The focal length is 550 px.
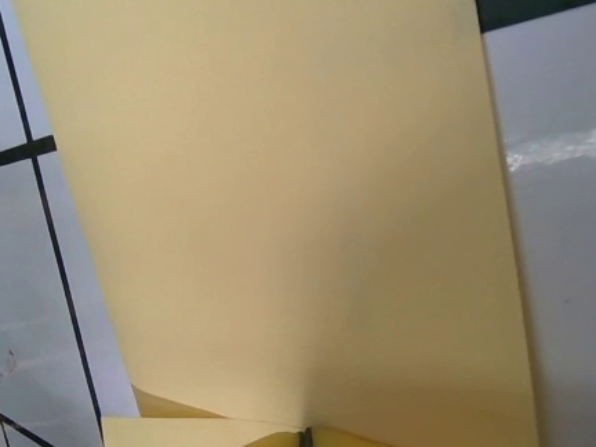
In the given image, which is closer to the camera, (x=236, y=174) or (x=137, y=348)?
(x=236, y=174)

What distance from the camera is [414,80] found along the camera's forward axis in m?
0.066

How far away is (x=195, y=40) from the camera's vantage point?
91 millimetres

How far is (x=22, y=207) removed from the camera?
0.155 metres

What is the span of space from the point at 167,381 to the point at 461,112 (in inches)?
3.49

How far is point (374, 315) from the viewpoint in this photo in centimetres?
7.8

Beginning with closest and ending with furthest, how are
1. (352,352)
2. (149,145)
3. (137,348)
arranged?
(352,352)
(149,145)
(137,348)

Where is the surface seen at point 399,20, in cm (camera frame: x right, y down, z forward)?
(1.2, -2.4, 6.6)

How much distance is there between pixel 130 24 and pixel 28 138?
0.059 metres

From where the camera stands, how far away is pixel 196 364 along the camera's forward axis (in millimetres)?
111

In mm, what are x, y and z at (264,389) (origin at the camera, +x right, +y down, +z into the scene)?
(-6, 30, 98)

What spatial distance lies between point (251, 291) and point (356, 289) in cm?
2.3

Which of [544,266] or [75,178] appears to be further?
[75,178]

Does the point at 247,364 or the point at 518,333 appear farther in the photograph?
the point at 247,364

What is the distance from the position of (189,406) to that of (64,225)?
0.192 feet

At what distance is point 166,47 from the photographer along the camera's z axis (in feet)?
0.315

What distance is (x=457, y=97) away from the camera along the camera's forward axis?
0.063m

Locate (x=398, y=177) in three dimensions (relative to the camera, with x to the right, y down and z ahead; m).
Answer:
(0.013, -0.006, 0.071)

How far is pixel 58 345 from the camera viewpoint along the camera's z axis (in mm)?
161

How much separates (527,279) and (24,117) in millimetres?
129

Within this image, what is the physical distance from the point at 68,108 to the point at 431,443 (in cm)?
10.3

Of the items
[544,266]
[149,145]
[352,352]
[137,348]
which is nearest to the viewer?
[544,266]

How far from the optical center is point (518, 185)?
0.061m
